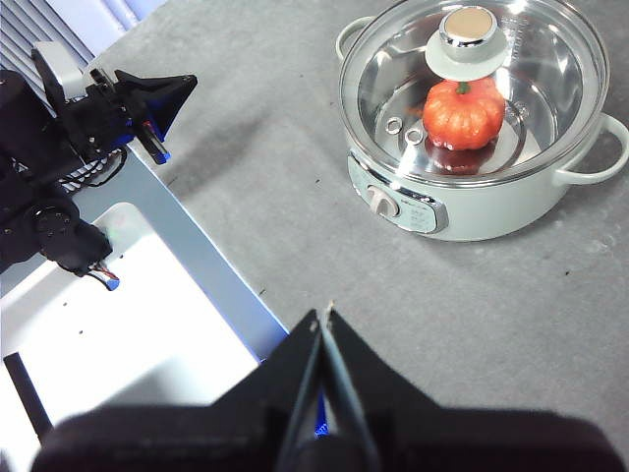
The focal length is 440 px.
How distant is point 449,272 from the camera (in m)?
0.48

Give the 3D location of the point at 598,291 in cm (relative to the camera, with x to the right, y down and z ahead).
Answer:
(27.3, 5.7, 44.2)

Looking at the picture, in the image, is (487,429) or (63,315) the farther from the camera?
(63,315)

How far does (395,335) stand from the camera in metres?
0.47

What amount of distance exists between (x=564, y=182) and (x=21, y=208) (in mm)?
519

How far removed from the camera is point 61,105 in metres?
0.43

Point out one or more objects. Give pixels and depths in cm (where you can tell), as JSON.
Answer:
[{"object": "glass lid", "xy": [550, 58]}, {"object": "pot", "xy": [462, 210], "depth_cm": 40.7}]

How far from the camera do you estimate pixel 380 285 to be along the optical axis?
0.49m

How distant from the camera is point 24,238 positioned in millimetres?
466

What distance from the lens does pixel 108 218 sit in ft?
2.04

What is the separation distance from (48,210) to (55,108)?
0.362ft

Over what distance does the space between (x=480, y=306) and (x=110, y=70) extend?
0.69m

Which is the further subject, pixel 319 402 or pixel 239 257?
pixel 239 257

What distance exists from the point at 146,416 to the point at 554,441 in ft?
0.16

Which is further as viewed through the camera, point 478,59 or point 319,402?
point 478,59

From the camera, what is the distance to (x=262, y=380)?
8.7cm

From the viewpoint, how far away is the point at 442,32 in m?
0.38

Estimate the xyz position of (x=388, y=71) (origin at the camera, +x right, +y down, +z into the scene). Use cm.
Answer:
(7.5, -18.5, 50.4)
